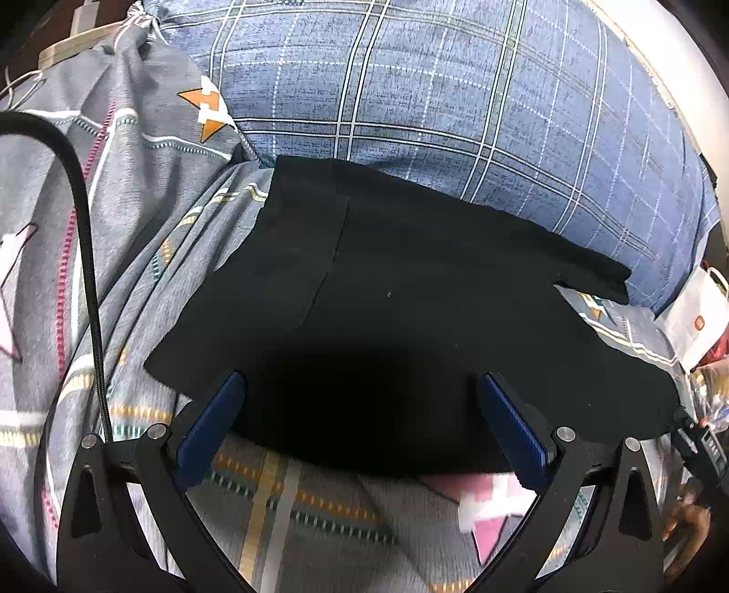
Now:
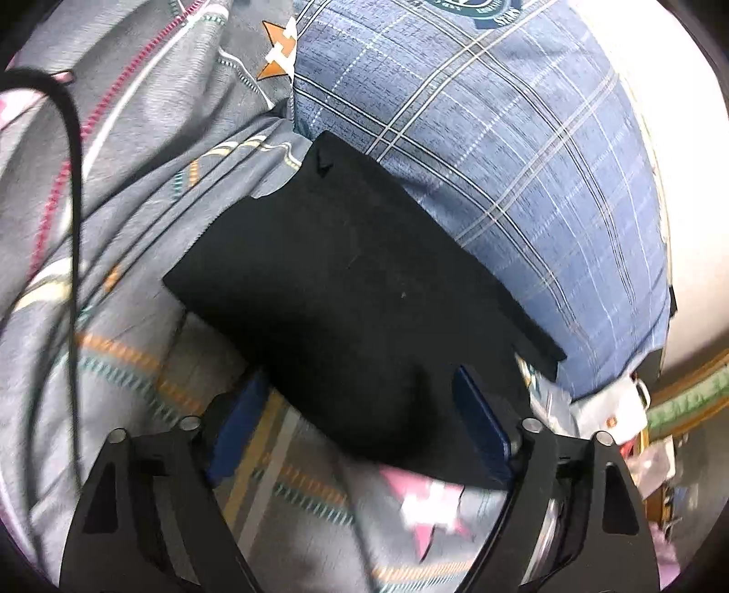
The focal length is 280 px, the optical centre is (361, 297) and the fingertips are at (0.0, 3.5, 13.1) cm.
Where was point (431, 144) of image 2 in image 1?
[387, 117]
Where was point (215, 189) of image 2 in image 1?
[190, 255]
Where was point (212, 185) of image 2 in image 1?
[186, 253]
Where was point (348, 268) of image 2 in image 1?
[321, 288]
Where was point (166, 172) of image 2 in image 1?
[143, 259]
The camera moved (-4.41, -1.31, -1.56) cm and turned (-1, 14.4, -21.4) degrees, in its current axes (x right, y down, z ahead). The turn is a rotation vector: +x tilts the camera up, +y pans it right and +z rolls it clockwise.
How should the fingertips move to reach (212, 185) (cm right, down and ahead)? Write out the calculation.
Match in image 1: (186, 253)
Lens distortion: large, but it has little effect on this depth
With the camera's turn undone = (186, 253) rotated by (1, -14.4, 21.4) degrees = (106, 149)
Parallax in x = 106 - 212 = -106 px
Pixels from centre = 106 - 361 = -255 px
Depth = (focal length * move right - pixels from centre * move ahead) / parallax = (280 * (-4.41) - (-255) * (-1.56)) / (-106) = (-1234.8 - 397.8) / (-106) = -1632.6 / (-106) = 15.4 cm
Right of the camera ≈ -9.8 cm
Down from the camera ≈ -7.3 cm
Offset = (right, down, depth) - fingertips = (-9.8, -7.3, 15.4) - (0.0, 3.5, 13.1) = (-9.8, -10.8, 2.3) cm
Would closing now pinch that exact spot? no
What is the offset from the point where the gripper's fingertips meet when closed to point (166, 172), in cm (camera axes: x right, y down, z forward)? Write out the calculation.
Match in image 1: (143, 259)
Lens distortion: too large to triangulate
Depth by eye ≈ 11.7 cm
Right of the camera ≈ -10.9 cm
Down from the camera ≈ -7.0 cm
Offset = (right, down, depth) - fingertips = (-10.9, -7.0, 11.7) - (0.0, 3.5, 13.1) = (-10.9, -10.5, -1.4) cm
Would closing now pinch that exact spot? no
